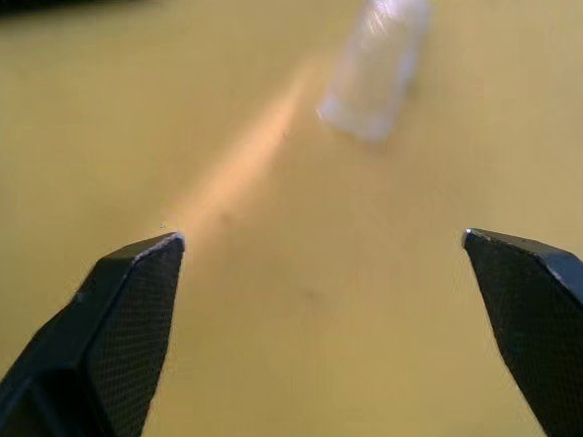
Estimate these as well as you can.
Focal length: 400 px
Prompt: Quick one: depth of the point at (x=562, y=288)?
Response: Roughly 2.6 in

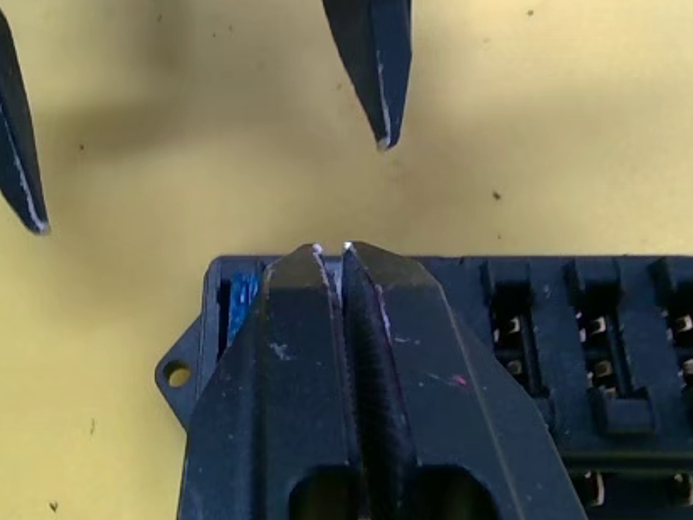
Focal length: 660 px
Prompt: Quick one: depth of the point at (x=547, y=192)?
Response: Roughly 6.3 in

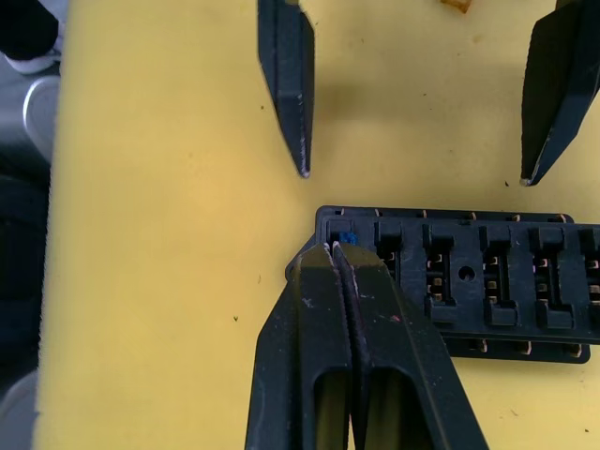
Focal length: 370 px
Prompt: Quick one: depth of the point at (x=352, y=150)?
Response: Roughly 5.8 in

